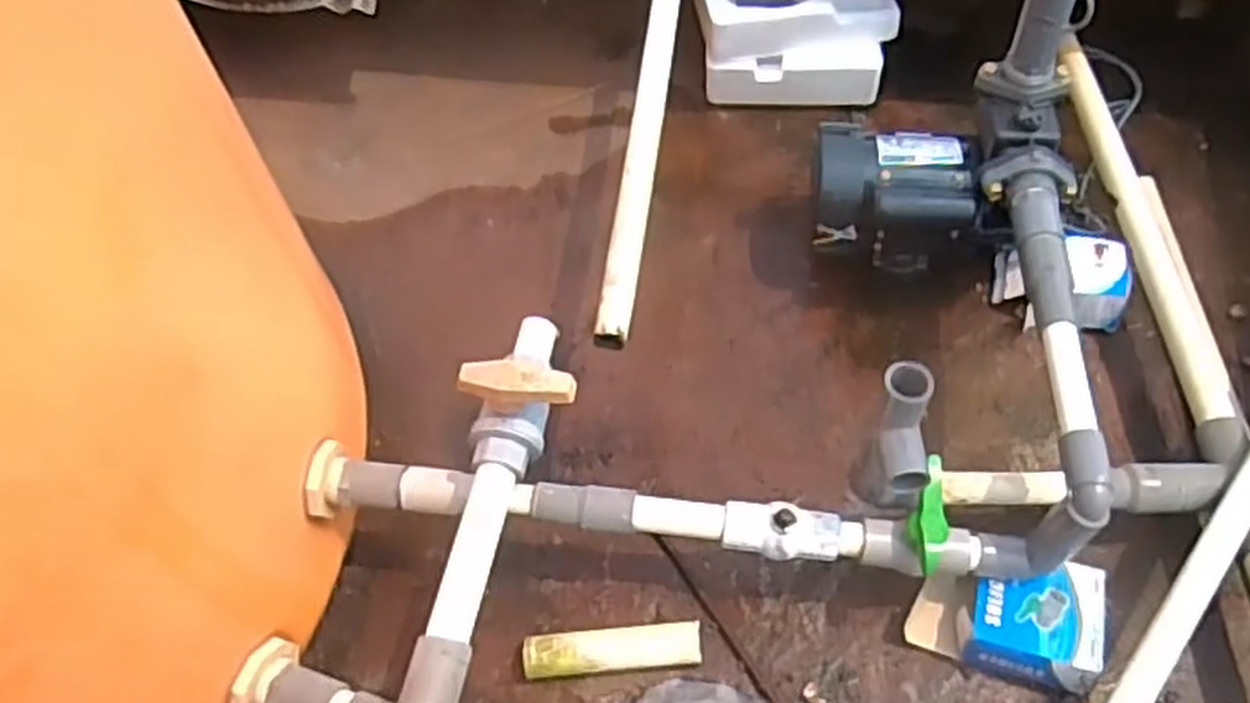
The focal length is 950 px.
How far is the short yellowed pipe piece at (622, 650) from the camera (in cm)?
75.8
